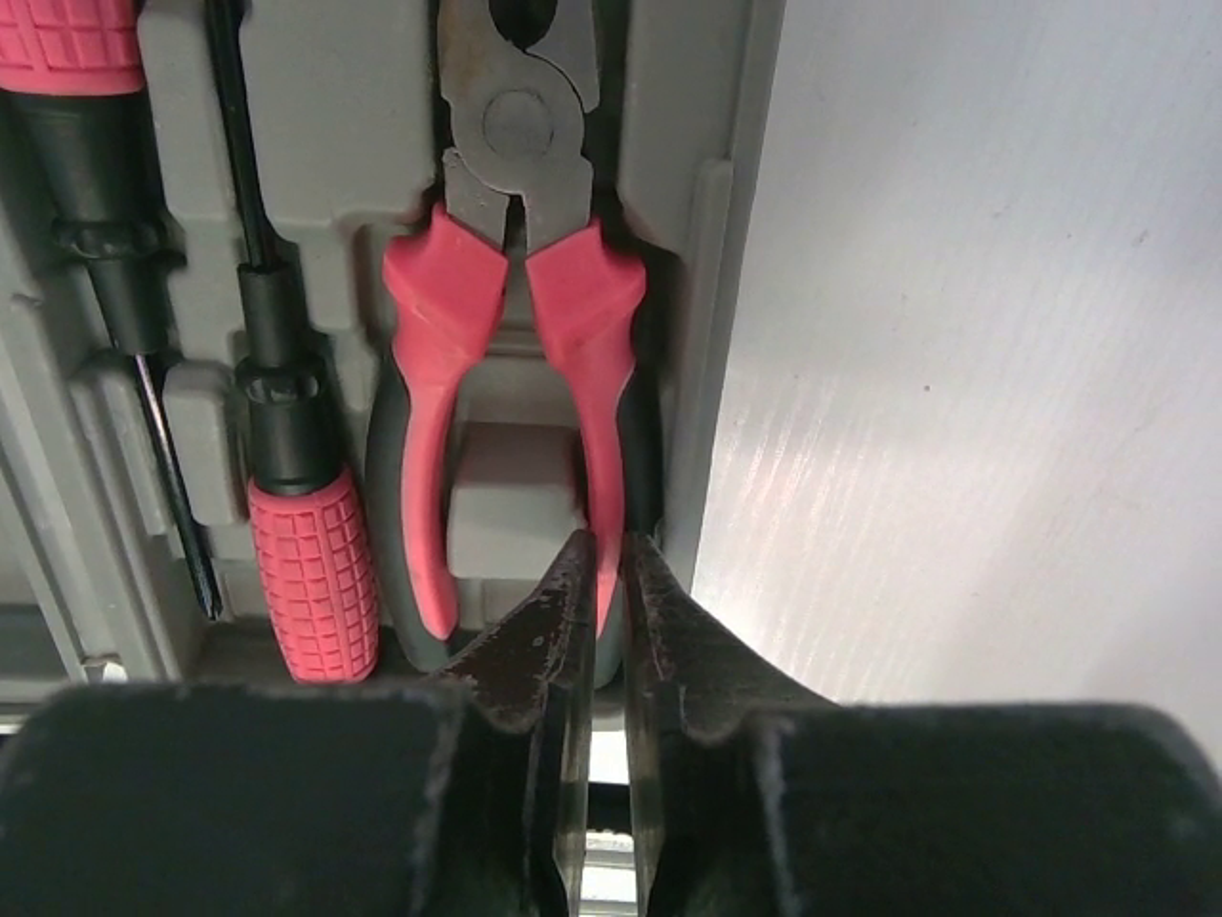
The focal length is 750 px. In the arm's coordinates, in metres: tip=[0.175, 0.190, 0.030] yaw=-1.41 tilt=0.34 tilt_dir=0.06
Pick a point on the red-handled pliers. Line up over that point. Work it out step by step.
Red-handled pliers: at (436, 363)
Going straight down, the gripper lands at: (607, 542)
Offset right in the image ≈ -0.030 m
Offset up in the image ≈ 0.039 m
Image right, in the arm's axes = (cos(yaw), sin(yaw)) = (cos(-1.41), sin(-1.41)) = (0.160, -0.987)
Image up, in the arm's axes = (-sin(yaw), cos(yaw)) = (0.987, 0.160)
Move = offset right × image right + offset up × image up = -0.030 × (0.160, -0.987) + 0.039 × (0.987, 0.160) = (0.034, 0.036) m
Goal = tip + move = (0.175, 0.190) + (0.034, 0.036) = (0.209, 0.226) m
Distance to move = √(0.034² + 0.036²) = 0.050 m
Lined up already (within 0.02 m)? 0.050 ≥ 0.02, so no
